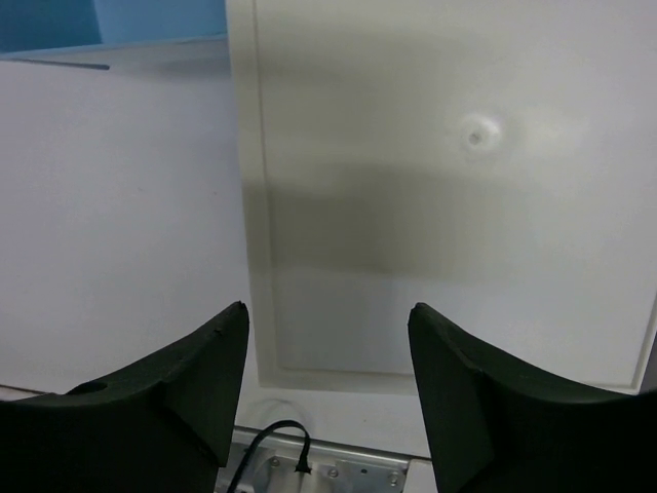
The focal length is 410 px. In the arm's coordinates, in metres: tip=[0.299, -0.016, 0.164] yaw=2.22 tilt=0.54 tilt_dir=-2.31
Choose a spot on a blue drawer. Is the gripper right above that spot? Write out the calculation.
Blue drawer: at (33, 25)
Going straight down, the gripper lands at: (335, 283)
Gap right in the image ≈ -0.138 m
Gap up in the image ≈ 0.107 m
Image right, in the arm's axes = (cos(yaw), sin(yaw)) = (cos(2.22), sin(2.22)) = (-0.605, 0.797)
Image up, in the arm's axes = (-sin(yaw), cos(yaw)) = (-0.797, -0.605)
Move = gap right · image right + gap up · image up = -0.138 · (-0.605, 0.797) + 0.107 · (-0.797, -0.605) = (-0.002, -0.175) m
Target = tip + move = (0.299, -0.016) + (-0.002, -0.175) = (0.297, -0.191) m
Distance to move = √((-0.002)² + (-0.175)²) = 0.175 m
Lined up (within 0.02 m)? 0.175 ≥ 0.02, so no
